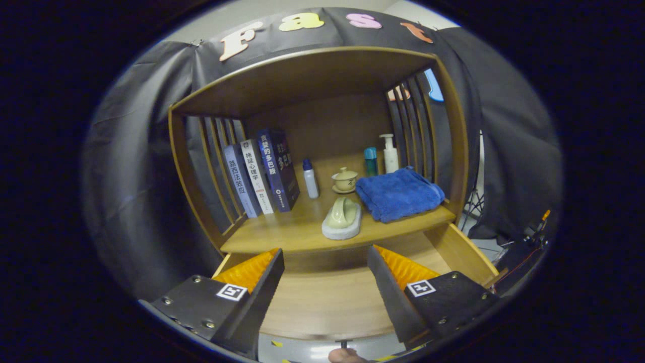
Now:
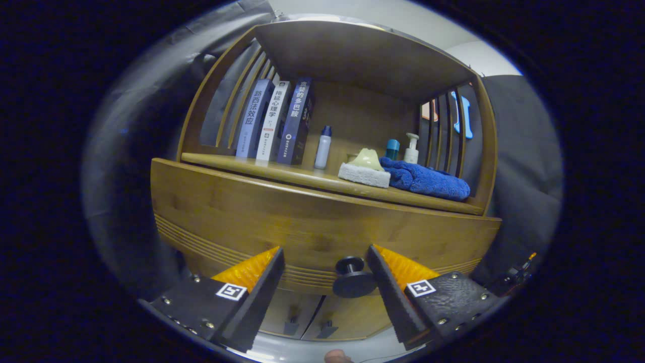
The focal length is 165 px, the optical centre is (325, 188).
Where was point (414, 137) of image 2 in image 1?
[388, 137]
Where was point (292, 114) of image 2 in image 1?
[270, 172]
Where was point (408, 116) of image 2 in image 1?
[378, 106]
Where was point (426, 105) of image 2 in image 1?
[392, 91]
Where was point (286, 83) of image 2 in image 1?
[249, 143]
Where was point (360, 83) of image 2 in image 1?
[315, 97]
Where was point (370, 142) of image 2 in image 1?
[350, 149]
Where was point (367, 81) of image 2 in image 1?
[320, 94]
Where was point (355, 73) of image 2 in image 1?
[304, 93]
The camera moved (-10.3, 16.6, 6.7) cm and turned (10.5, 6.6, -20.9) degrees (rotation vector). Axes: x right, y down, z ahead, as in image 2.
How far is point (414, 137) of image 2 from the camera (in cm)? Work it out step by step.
In image 1: (388, 137)
Lens distortion: too large to triangulate
Estimated depth ~ 44.9 cm
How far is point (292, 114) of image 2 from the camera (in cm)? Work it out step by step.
In image 1: (270, 172)
Lens distortion: too large to triangulate
Estimated depth ~ 34.8 cm
